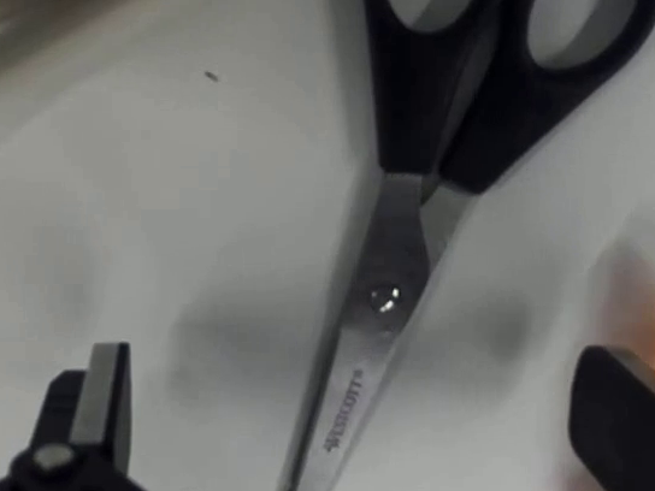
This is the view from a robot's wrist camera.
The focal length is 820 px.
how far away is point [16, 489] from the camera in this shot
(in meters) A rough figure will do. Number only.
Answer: 0.10
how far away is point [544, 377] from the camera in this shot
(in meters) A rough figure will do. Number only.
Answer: 0.18
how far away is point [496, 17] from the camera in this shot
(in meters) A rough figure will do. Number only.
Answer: 0.15
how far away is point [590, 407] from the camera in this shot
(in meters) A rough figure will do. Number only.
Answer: 0.16
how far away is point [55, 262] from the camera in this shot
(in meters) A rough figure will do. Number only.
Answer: 0.16
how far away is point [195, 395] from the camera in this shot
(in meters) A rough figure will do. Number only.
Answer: 0.17
